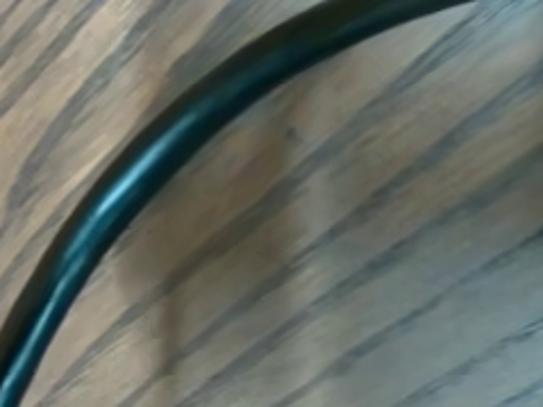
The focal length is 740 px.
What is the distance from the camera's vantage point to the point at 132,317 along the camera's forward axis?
138 mm

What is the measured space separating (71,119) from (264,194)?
0.114 ft

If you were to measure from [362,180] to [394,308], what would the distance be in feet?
0.073

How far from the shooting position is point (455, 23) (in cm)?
9.3

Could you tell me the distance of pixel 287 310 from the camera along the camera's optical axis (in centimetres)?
12.4

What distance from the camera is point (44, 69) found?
120mm

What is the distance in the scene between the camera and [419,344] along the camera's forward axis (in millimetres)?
118

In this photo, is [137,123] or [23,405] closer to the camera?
[137,123]

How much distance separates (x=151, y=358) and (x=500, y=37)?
0.088 meters

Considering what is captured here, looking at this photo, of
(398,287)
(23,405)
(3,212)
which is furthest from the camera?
(23,405)

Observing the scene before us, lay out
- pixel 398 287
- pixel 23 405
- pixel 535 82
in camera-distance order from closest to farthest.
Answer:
pixel 535 82 → pixel 398 287 → pixel 23 405

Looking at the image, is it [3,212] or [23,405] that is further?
[23,405]

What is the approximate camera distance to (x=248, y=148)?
0.370 ft

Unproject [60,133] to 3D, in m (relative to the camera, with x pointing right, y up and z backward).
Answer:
(-0.035, 0.012, -0.125)

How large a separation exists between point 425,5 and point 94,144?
0.061 metres

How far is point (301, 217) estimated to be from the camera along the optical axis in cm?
11.5

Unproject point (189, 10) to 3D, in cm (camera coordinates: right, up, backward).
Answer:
(-1.1, 2.8, -10.6)

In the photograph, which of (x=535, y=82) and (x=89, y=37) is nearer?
(x=535, y=82)

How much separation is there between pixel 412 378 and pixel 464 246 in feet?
0.090

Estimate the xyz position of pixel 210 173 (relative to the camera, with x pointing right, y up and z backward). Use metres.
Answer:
(-0.009, 0.005, -0.117)

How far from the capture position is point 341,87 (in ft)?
0.338

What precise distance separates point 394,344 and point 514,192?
34 mm

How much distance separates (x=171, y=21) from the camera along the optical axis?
4.26 inches
